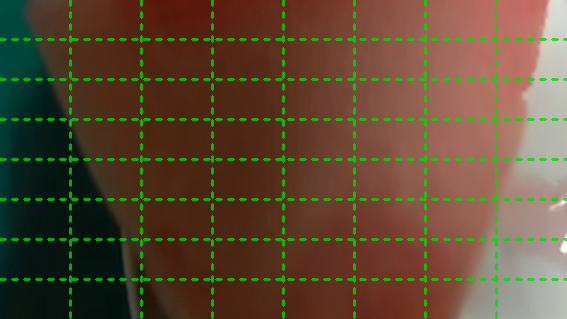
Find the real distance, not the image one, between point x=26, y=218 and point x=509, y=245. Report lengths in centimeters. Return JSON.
{"answer_cm": 7.7}

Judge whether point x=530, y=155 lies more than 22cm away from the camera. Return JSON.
{"answer": false}

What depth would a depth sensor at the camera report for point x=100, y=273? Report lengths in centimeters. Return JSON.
{"answer_cm": 10.7}

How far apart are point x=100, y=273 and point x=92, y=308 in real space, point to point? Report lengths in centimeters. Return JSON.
{"answer_cm": 0.6}

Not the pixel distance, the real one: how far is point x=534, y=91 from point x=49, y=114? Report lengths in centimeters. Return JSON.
{"answer_cm": 7.6}

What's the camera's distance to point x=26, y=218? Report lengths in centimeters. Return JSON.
{"answer_cm": 10.5}

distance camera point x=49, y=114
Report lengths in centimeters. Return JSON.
{"answer_cm": 10.4}

